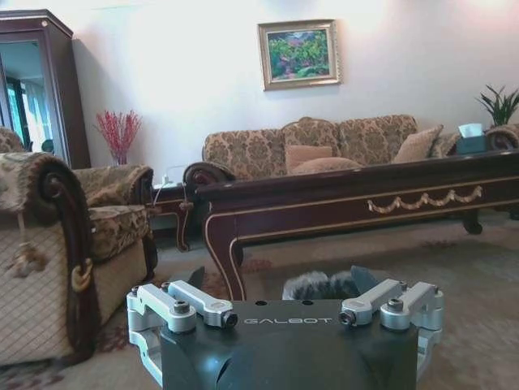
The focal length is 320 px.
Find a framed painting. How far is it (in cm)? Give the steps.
Location: (300, 53)
Edge pixels: (261, 57), (338, 50)
Size in pixels = sqrt((338 - 261)^2 + (57 - 50)^2) = 77 px
True size ≈ 80.2 cm
Distance = focal length * true size / size in pixels = 320 * 80.2 / 77 = 333.3 cm
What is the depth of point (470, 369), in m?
0.788
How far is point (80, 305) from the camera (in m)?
1.017
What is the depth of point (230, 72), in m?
3.247
